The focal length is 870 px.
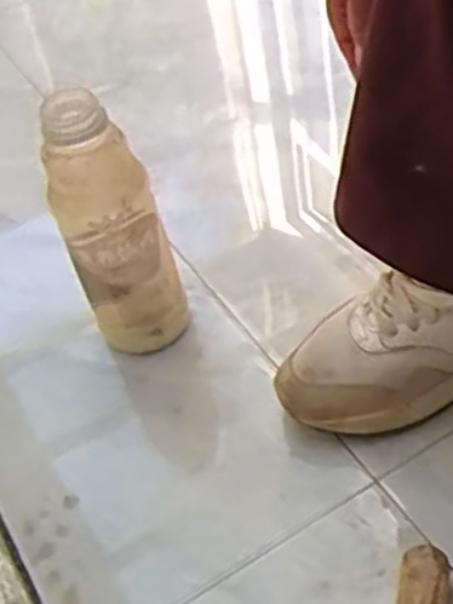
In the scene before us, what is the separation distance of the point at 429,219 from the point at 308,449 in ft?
0.572

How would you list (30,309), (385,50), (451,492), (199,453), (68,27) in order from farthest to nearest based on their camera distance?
1. (68,27)
2. (30,309)
3. (199,453)
4. (451,492)
5. (385,50)

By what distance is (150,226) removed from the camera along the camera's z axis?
1.918 ft

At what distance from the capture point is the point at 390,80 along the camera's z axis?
18.90 inches

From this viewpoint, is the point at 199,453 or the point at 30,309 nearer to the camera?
the point at 199,453

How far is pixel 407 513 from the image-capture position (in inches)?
20.49

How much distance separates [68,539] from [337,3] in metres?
0.375

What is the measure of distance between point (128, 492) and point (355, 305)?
19.2cm

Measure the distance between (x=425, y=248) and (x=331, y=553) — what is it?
7.52 inches

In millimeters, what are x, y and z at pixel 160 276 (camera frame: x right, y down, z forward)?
(-45, -17, 612)

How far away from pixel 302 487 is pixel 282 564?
5.5 cm

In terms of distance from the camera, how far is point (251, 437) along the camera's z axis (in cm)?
58.3

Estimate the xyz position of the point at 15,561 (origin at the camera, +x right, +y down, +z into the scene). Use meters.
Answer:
(-0.128, 0.159, 0.538)

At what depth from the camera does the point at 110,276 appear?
593 millimetres

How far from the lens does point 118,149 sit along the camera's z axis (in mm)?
545

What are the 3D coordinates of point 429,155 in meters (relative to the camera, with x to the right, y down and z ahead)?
(0.112, -0.080, 0.471)

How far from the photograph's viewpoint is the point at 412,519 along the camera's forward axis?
518 millimetres

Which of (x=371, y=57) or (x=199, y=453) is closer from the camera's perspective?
(x=371, y=57)

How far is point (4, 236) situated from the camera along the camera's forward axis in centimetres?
78.2

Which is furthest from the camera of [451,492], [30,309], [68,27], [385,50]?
[68,27]

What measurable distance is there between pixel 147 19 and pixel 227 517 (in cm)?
93.6

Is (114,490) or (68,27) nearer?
(114,490)

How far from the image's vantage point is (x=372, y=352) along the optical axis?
21.31 inches
